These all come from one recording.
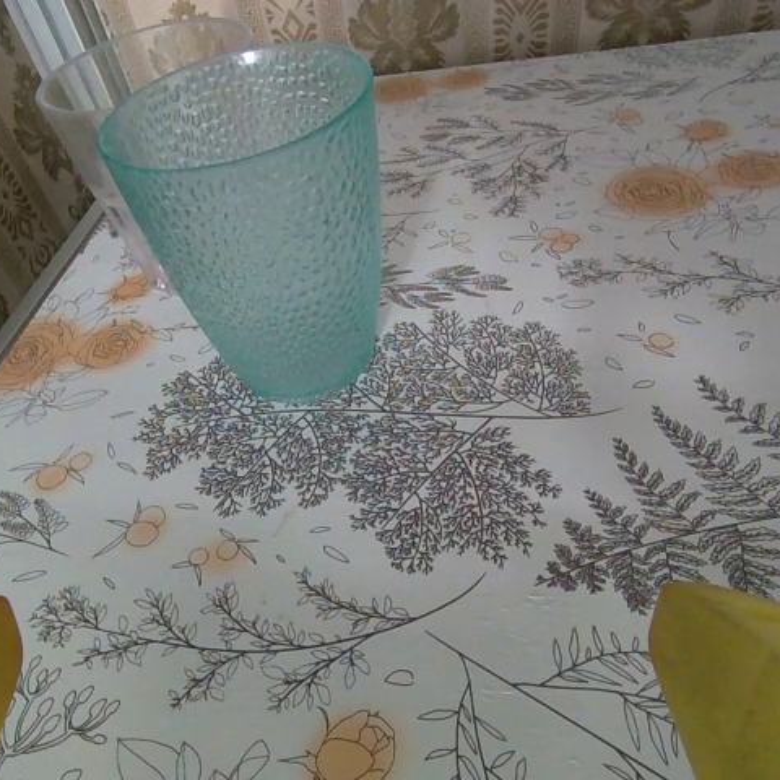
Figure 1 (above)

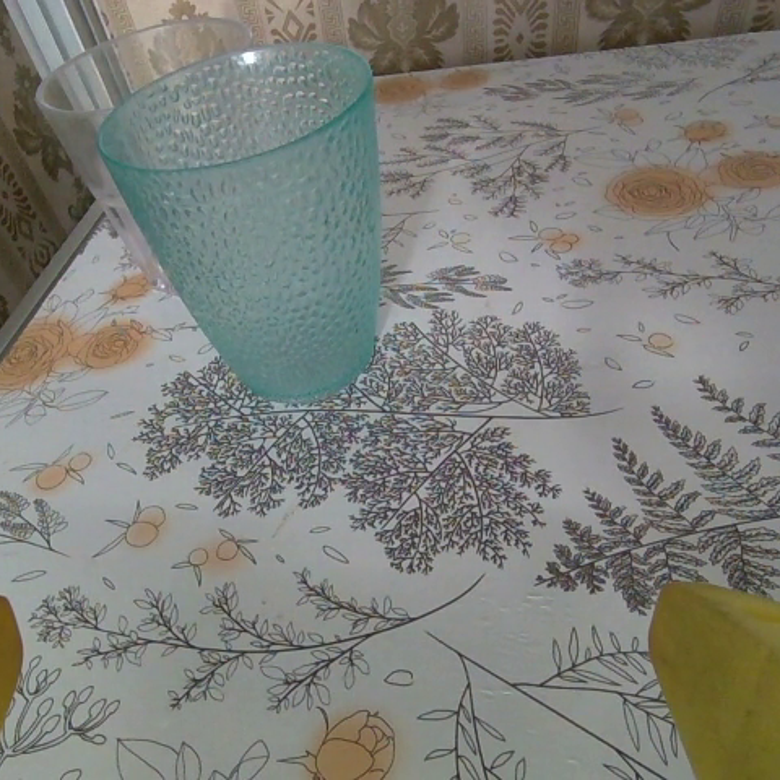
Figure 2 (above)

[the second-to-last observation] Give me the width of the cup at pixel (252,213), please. From the image, the width of the cup at pixel (252,213) is estimated at 6.6 centimetres.
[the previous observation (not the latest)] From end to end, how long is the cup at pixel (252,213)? Physically, the cup at pixel (252,213) is about 11.0 centimetres in length.
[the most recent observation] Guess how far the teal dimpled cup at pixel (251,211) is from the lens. The teal dimpled cup at pixel (251,211) appears at a camera distance of 15.7 centimetres.
